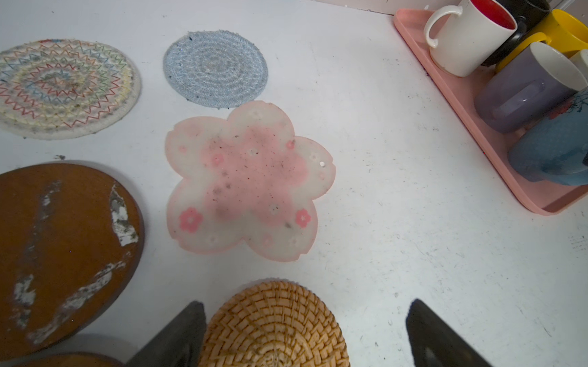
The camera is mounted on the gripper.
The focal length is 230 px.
Input: Find out if the surface at 232,3 is farther than 5.7 in from the camera
Output: yes
Input: Please estimate how far the surface at 311,312 lies from the surface at 264,3. Answer in inches. No need to be exact.
Output: 15 in
Input: Along the viewing direction, how far away is the surface at 389,155, in inches? No need to be exact.
Output: 10 in
Input: What is the distance between the camera and the surface at 311,312, in inches? No need to be exact.
Output: 7 in
Input: Quick one: depth of the surface at 447,131, in inches? No need to be exact.
Output: 12 in
Input: What depth would a depth sensor at the camera report for the surface at 467,90, in inches? No need to be exact.
Output: 14 in
